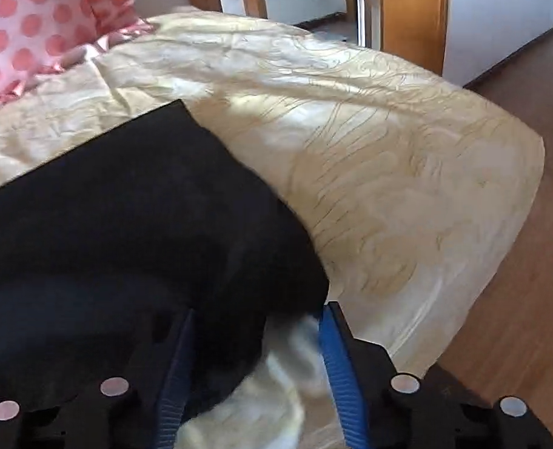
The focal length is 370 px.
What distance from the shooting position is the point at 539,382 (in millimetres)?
645

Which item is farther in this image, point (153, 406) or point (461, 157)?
point (461, 157)

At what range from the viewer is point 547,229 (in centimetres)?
97.5

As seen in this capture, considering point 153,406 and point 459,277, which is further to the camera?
point 459,277

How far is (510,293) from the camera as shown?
84.5cm

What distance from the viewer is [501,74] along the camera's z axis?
70.19 inches

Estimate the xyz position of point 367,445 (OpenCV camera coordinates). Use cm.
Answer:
(1.8, 4.3, 6.2)

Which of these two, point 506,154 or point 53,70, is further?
point 53,70

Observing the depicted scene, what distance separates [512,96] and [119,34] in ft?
6.293

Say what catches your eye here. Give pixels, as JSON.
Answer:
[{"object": "yellow bed cover", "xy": [381, 129]}]

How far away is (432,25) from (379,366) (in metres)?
1.494

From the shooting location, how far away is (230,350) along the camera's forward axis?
11.6 cm

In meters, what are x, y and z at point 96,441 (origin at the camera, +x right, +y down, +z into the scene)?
(-0.032, 0.039, 0.053)

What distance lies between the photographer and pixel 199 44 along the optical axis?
1.152 ft

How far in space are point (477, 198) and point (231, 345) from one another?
143 millimetres

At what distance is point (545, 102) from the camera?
153.9cm

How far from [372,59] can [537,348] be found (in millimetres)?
821

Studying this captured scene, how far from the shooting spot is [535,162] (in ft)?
0.626
